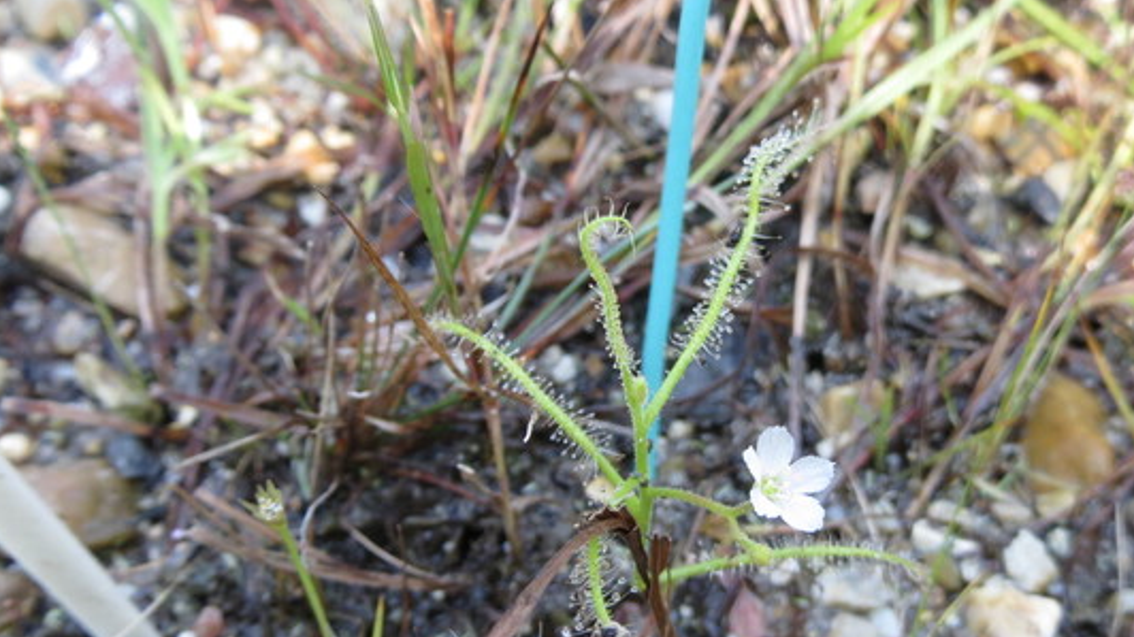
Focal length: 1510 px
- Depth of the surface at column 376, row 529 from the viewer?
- 0.206 metres
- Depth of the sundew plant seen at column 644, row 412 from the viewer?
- 0.147 metres
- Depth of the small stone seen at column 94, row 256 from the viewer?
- 0.223 metres
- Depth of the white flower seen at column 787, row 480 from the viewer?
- 0.158 metres
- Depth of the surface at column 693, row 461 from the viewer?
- 0.215 metres
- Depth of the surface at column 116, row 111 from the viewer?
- 0.241 metres
